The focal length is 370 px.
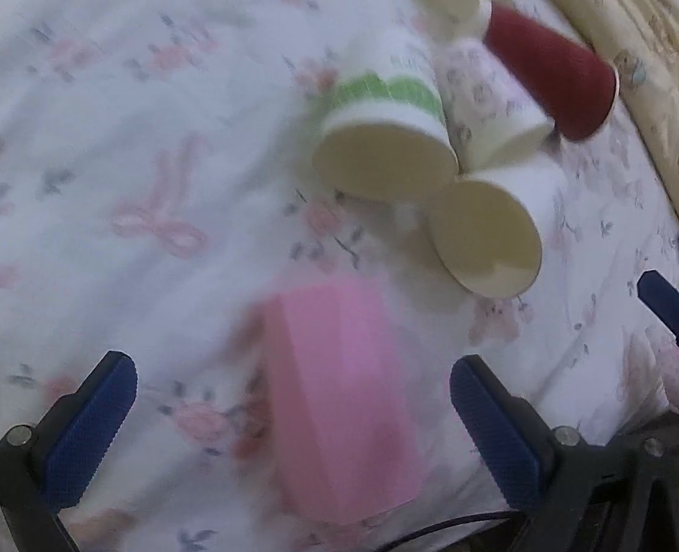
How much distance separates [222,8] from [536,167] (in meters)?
0.219

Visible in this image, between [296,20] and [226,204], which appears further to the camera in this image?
[296,20]

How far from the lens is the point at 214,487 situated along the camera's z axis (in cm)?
15.2

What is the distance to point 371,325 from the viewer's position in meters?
0.153

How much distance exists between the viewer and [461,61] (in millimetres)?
183

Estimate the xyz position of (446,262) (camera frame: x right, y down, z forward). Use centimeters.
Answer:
(6.4, -0.7, 21.6)

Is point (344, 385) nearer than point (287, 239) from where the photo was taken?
Yes

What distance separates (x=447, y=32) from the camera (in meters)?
0.248

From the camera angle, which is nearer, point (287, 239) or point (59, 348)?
point (59, 348)

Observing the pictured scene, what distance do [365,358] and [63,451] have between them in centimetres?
11.2

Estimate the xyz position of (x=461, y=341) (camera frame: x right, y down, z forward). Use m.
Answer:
(0.075, 0.040, 0.214)

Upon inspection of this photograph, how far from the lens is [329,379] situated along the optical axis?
0.457ft

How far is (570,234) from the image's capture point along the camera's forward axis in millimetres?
263

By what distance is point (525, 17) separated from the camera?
20.3 centimetres

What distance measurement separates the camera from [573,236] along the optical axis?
0.864ft

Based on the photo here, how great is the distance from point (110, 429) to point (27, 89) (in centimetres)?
19.4

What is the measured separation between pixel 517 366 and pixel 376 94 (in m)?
0.187
